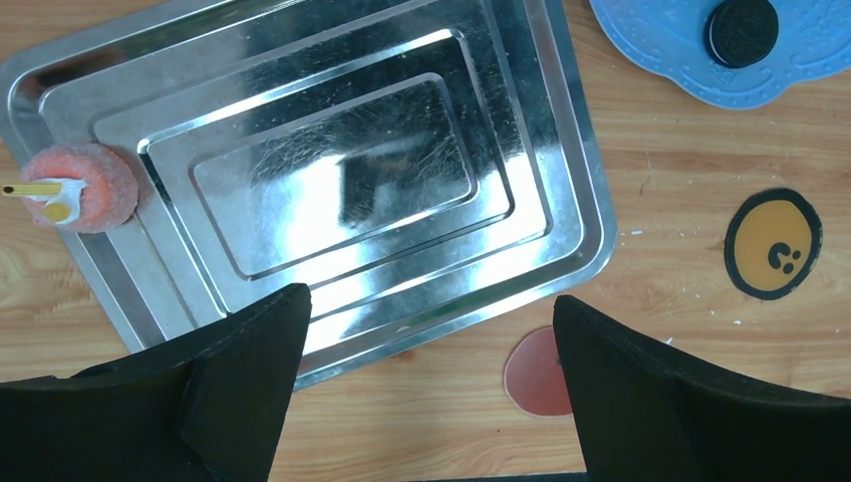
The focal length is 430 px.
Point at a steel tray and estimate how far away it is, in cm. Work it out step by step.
Position in the image: (352, 136)
Edges: (69, 250), (579, 80)
Apparent size = √((579 - 69)² + (250 - 80)²) = 538 px
True size ≈ 34.7 cm
Depth = focal length · true size / apparent size = 430 · 34.7 / 538 = 27.7 cm
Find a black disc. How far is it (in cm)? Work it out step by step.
Position in the image: (743, 25)
Edges: (705, 34), (778, 34)
Apparent size = 778 - 705 = 73 px
True size ≈ 5.0 cm
Depth = focal length · true size / apparent size = 430 · 5.0 / 73 = 29.5 cm
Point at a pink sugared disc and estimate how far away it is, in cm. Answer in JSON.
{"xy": [536, 387], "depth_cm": 34.6}
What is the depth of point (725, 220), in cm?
33.2
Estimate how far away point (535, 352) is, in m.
0.339
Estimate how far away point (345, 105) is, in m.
0.283
